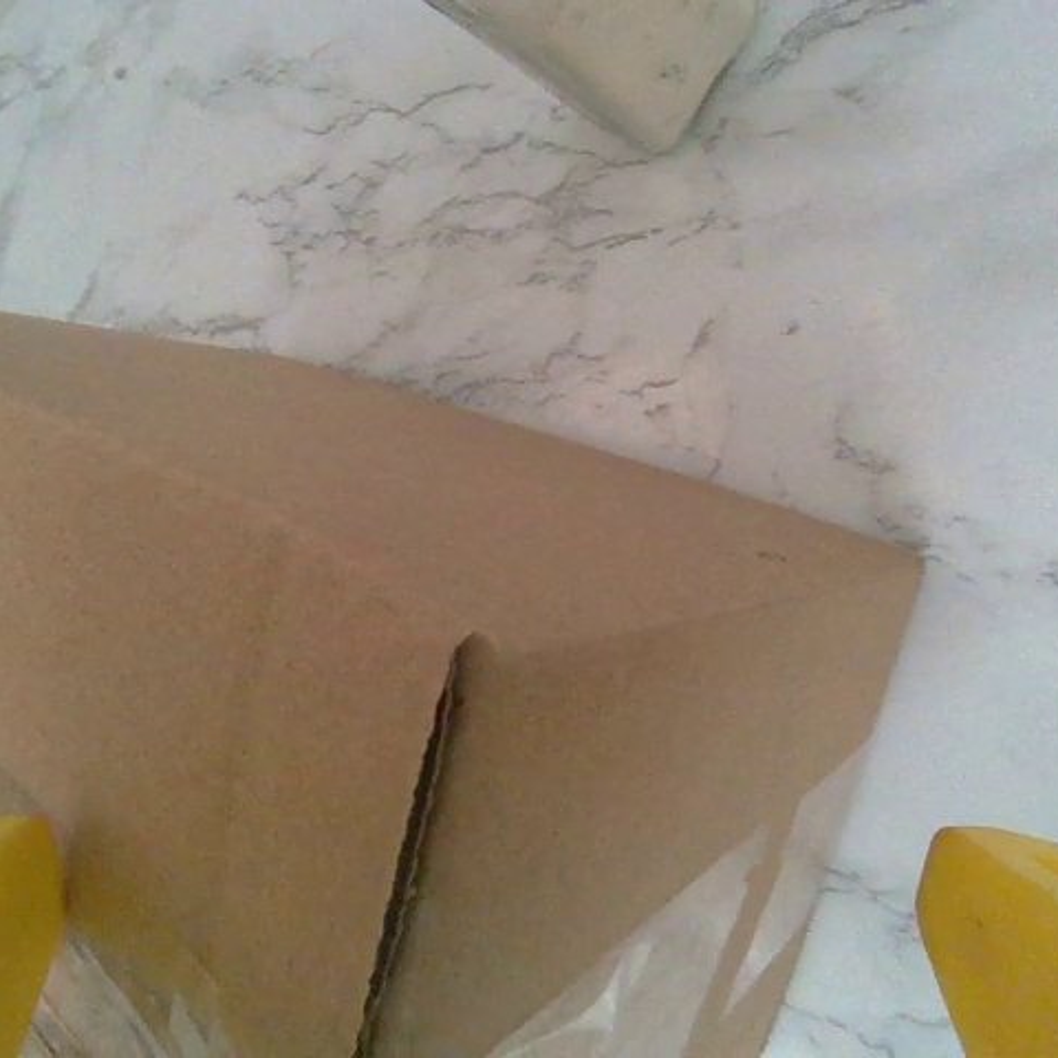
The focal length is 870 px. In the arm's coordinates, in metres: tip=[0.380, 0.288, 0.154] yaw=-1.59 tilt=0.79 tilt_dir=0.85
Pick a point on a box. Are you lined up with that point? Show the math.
Box: pixel (437, 726)
Where the gripper would land if it went straight down: (494, 870)
Offset right in the image ≈ 0.016 m, ignoring height (the point only appears left of the landing spot because of the viewpoint)
Offset up in the image ≈ 0.021 m
Image right, in the arm's axes = (cos(yaw), sin(yaw)) = (cos(-1.59), sin(-1.59)) = (-0.019, -1.000)
Image up, in the arm's axes = (-sin(yaw), cos(yaw)) = (1.000, -0.019)
Move = offset right * image right + offset up * image up = 0.016 * (-0.019, -1.000) + 0.021 * (1.000, -0.019) = (0.021, -0.016) m
Target = tip + move = (0.380, 0.288) + (0.021, -0.016) = (0.401, 0.272) m
Distance to move = sqrt(0.021^2 + (-0.016)^2) = 0.026 m
Lined up (within 0.02 m)? 0.026 >= 0.02, so no
